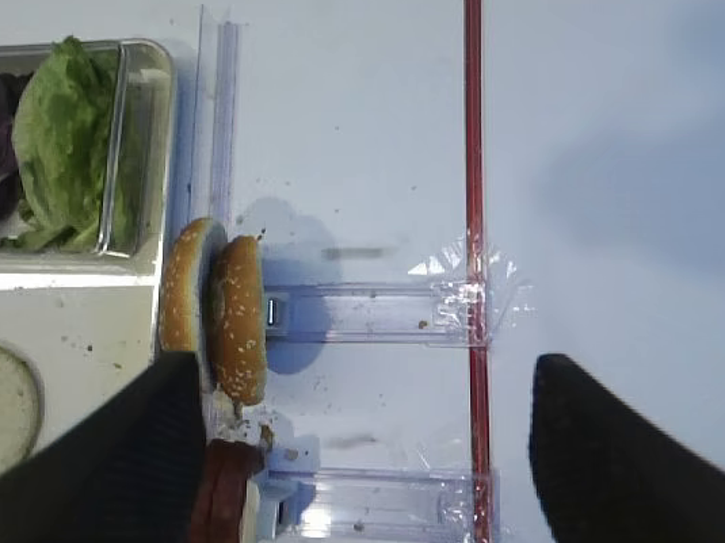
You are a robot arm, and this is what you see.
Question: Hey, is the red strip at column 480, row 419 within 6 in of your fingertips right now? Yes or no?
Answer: No

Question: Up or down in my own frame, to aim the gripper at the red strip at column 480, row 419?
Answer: Down

